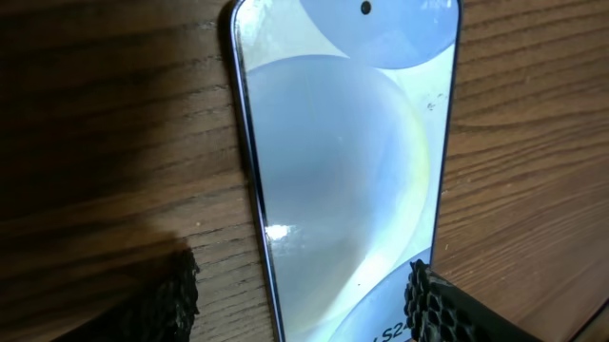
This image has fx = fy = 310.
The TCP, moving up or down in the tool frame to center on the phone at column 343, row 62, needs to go 6.2cm up.
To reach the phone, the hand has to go right.
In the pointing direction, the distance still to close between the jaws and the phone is 2.1cm.
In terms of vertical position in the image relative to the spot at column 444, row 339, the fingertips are further up.
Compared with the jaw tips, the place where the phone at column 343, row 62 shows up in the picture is higher.
